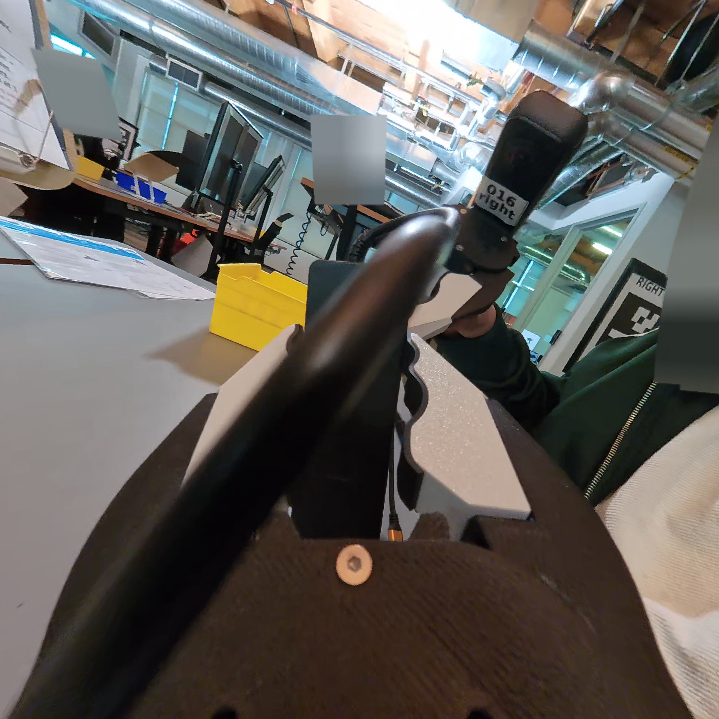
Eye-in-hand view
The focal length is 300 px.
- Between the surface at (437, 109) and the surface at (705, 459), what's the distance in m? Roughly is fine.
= 5.0
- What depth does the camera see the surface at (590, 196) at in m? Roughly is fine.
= 3.4
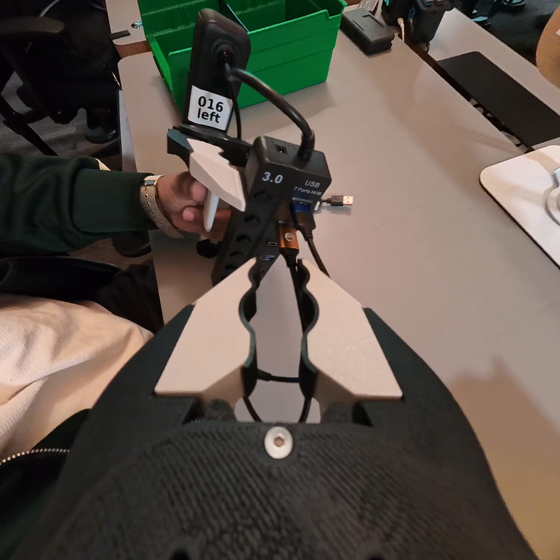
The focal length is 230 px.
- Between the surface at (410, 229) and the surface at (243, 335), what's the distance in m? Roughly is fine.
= 0.3
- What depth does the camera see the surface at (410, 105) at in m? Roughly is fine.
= 0.4
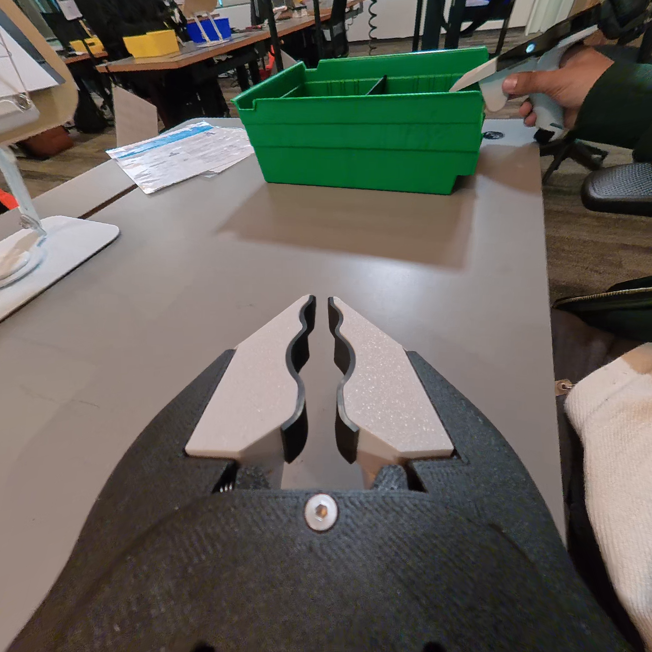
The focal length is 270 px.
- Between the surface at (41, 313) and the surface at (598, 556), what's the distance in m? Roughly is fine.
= 0.5
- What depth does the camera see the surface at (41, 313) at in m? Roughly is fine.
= 0.3
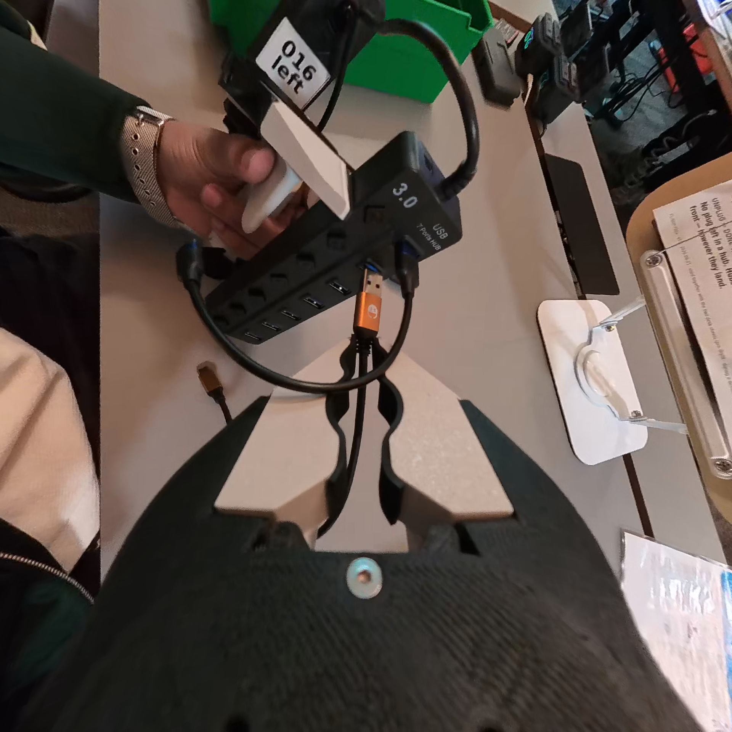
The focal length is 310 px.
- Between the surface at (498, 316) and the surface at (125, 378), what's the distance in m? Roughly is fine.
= 0.4
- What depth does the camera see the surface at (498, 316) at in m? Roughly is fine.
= 0.4
